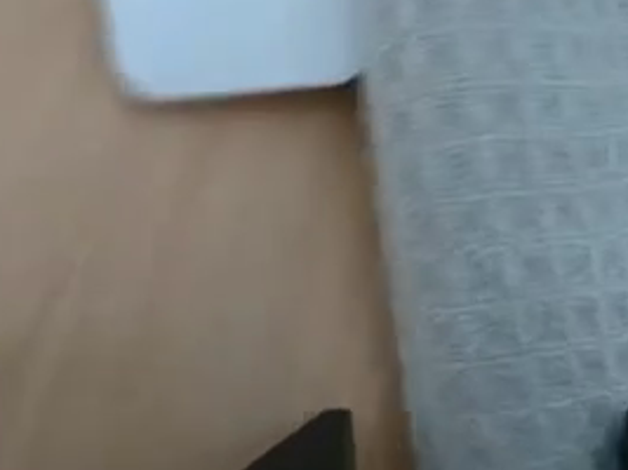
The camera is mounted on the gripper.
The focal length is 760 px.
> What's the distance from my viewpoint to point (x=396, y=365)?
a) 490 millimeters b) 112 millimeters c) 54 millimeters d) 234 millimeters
b
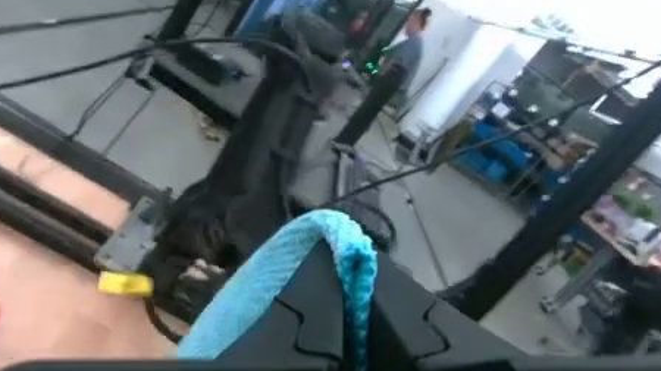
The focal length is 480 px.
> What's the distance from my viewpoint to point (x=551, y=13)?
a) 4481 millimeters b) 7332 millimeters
a
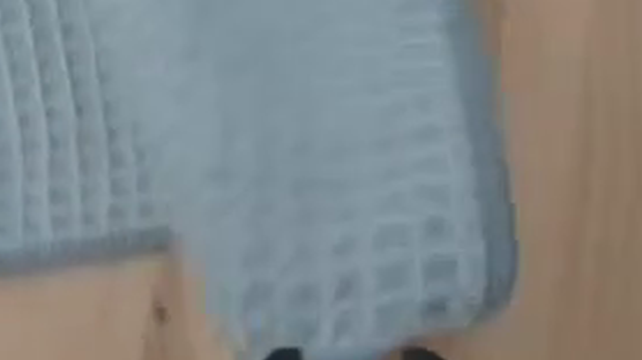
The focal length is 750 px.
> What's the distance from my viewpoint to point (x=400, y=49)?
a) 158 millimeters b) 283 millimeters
a
